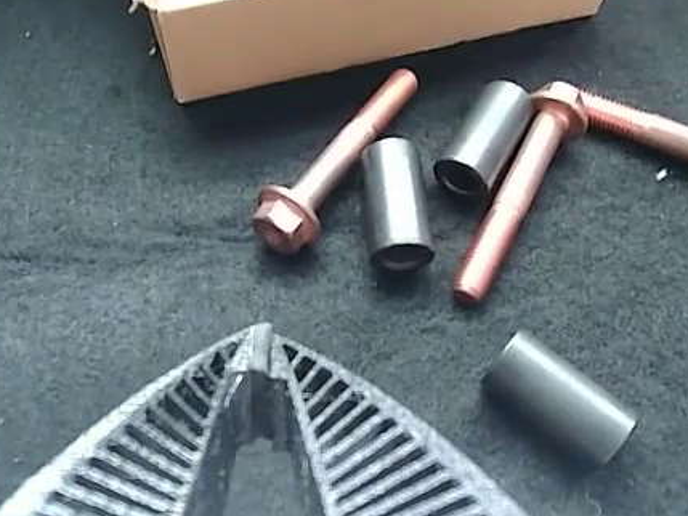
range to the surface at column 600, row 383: 19 cm
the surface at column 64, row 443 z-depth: 16 cm
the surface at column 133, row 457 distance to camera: 10 cm
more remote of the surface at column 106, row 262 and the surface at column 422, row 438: the surface at column 106, row 262
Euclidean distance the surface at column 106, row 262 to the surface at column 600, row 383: 13 cm
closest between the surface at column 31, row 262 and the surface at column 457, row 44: the surface at column 31, row 262
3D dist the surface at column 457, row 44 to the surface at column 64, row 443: 17 cm
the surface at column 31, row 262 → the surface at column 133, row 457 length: 10 cm
